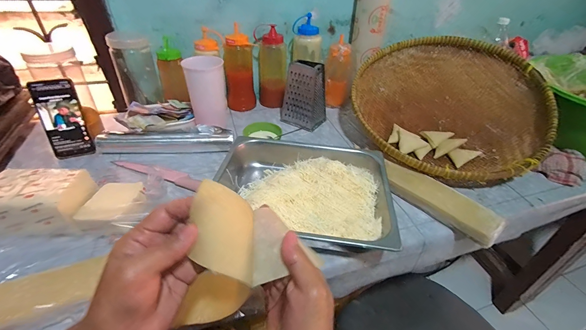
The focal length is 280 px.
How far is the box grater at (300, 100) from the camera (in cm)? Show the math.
Opposite edges: (303, 60), (303, 129)
Real size across the line of sight ≈ 18.8 cm
Size in the image = 129 - 60 = 69 px
Depth = focal length * real size / size in the image = 280 * 18.8 / 69 = 76.3 cm
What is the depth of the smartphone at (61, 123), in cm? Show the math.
Opposite edges: (48, 80), (77, 156)
Real size across the line of sight ≈ 17.8 cm
Size in the image = sqrt((77 - 48)^2 + (156 - 80)^2) = 81 px
Depth = focal length * real size / size in the image = 280 * 17.8 / 81 = 61.5 cm
